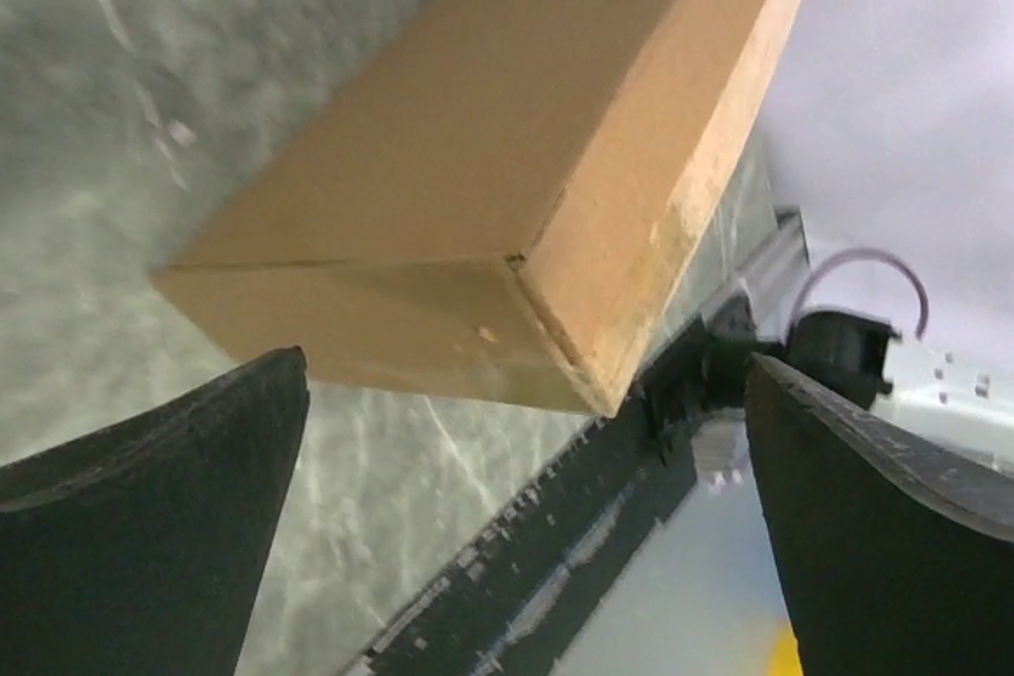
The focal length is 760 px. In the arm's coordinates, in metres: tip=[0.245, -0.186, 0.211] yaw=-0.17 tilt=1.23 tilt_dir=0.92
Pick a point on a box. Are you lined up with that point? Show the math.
Box: pixel (455, 243)
Where the gripper would land if it went straight down: (93, 357)
Offset right in the picture ~ 0.022 m
Offset up in the picture ~ 0.031 m
Picture right, in the arm's axes = (cos(yaw), sin(yaw)) = (cos(-0.17), sin(-0.17)) = (0.986, -0.169)
Picture up, in the arm's axes = (-sin(yaw), cos(yaw)) = (0.169, 0.986)
Move = offset right * picture right + offset up * picture up = 0.022 * (0.986, -0.169) + 0.031 * (0.169, 0.986) = (0.027, 0.027) m
Goal = tip + move = (0.245, -0.186) + (0.027, 0.027) = (0.272, -0.159) m
Length of the move = sqrt(0.027**2 + 0.027**2) = 0.038 m
Lined up (within 0.02 m)? 0.038 >= 0.02, so no
